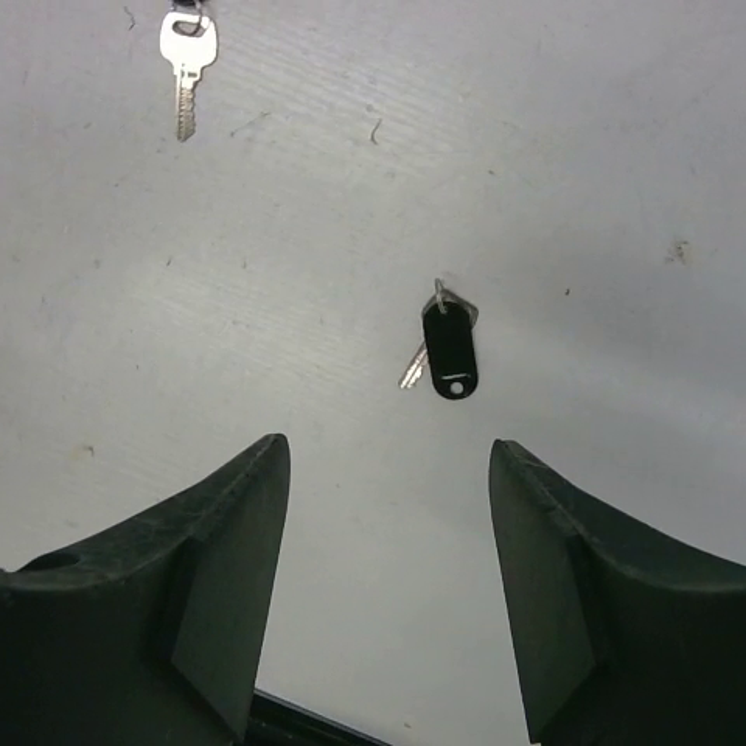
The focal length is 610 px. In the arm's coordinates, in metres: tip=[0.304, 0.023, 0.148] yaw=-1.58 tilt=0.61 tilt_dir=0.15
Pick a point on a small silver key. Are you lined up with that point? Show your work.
Small silver key: pixel (415, 369)
Going straight down, the gripper lands at: (428, 330)
Offset right in the image ~ -0.007 m
Offset up in the image ~ -0.020 m
Image right, in the arm's axes = (cos(yaw), sin(yaw)) = (cos(-1.58), sin(-1.58)) = (-0.009, -1.000)
Image up, in the arm's axes = (-sin(yaw), cos(yaw)) = (1.000, -0.009)
Move = offset right * image right + offset up * image up = -0.007 * (-0.009, -1.000) + (-0.020) * (1.000, -0.009) = (-0.020, 0.007) m
Goal = tip + move = (0.304, 0.023) + (-0.020, 0.007) = (0.284, 0.030) m
Distance to move = sqrt((-0.020)**2 + 0.007**2) = 0.021 m
Lined up (within 0.02 m)? 0.021 >= 0.02, so no
